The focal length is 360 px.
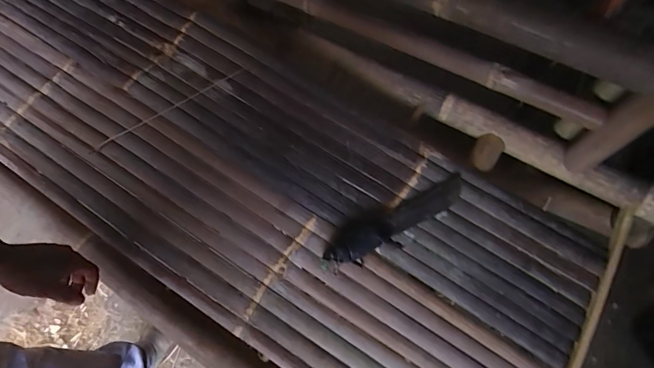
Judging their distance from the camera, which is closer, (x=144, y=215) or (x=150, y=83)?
(x=144, y=215)

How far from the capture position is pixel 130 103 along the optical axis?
705mm

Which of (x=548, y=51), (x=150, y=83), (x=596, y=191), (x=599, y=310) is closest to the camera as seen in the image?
(x=548, y=51)

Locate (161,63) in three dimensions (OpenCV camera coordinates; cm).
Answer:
(-33.9, -24.6, 73.3)

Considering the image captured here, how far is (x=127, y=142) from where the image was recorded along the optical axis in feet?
2.234

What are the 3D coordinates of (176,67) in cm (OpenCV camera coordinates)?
(-30.7, -23.8, 73.1)

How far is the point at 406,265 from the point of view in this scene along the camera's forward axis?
2.025ft

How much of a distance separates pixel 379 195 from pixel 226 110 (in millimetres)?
341

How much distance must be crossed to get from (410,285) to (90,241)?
603mm

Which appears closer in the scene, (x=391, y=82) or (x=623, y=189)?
(x=623, y=189)

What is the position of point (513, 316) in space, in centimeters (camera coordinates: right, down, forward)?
(30.9, 22.0, 59.4)

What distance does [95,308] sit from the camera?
983 mm

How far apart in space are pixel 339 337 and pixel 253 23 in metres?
0.778

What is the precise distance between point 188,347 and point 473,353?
0.473 metres

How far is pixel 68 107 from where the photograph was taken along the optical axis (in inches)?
27.40

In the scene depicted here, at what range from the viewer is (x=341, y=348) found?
0.580 meters

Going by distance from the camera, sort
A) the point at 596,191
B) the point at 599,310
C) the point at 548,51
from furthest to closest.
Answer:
1. the point at 596,191
2. the point at 599,310
3. the point at 548,51

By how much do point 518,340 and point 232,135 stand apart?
61.0 cm

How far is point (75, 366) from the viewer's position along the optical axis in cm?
67.3

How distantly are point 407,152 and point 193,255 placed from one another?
0.429 m

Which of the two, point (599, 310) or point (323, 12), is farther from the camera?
point (323, 12)

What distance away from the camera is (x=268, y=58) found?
75.2cm

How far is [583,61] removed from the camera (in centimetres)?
48.7
